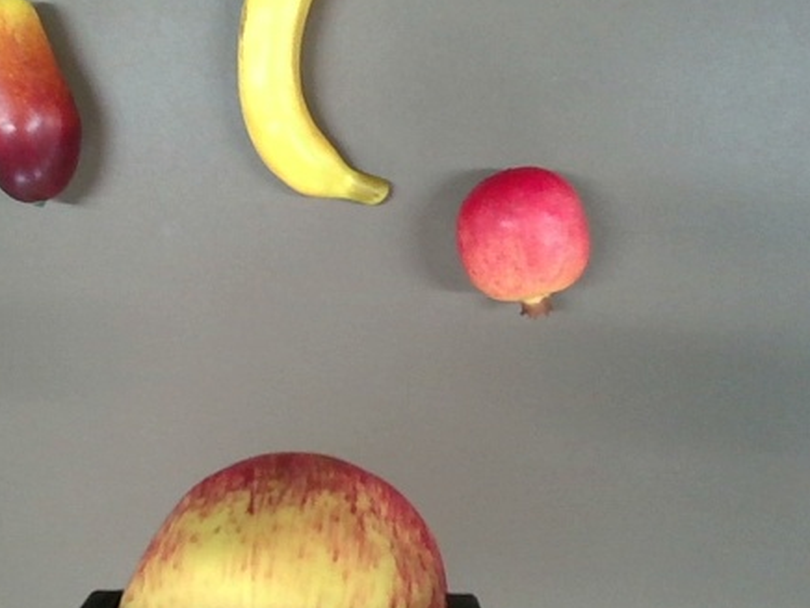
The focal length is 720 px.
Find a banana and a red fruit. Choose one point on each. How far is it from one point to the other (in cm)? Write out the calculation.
Banana: pixel (290, 142), depth ≈ 42.7 cm
Red fruit: pixel (521, 224), depth ≈ 39.0 cm
Offset in the image plane ≈ 13.9 cm
Depth offset = 42.7 - 39.0 = 3.7 cm
Distance = √(offset in the image plane² + depth offset²) = √(13.9² + 3.7²) = 14.4 cm
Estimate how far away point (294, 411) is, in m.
0.521
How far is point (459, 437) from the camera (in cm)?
50.9
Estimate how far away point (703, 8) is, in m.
0.407
